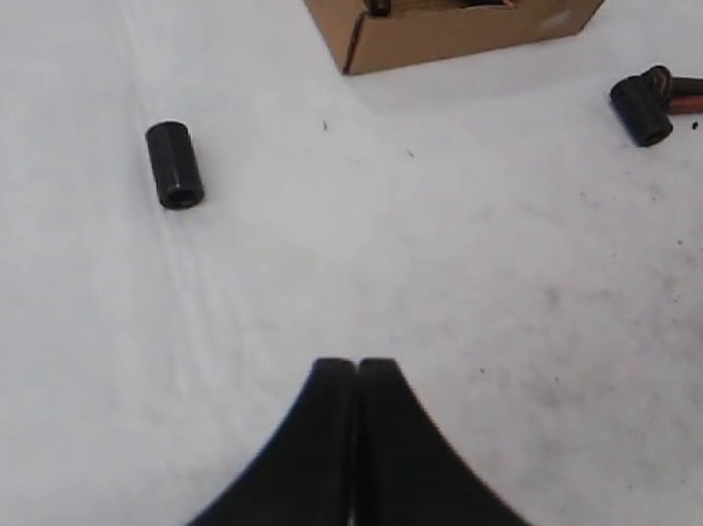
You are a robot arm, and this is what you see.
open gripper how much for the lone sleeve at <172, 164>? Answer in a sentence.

The lone sleeve at <172, 164> is approximately 1.7 cm in width.

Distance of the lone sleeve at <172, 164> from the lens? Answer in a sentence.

The distance from the camera to the lone sleeve at <172, 164> is 28.3 cm.

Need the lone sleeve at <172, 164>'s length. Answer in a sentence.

The true length of the lone sleeve at <172, 164>, not its pixel size, is 3.6 cm.

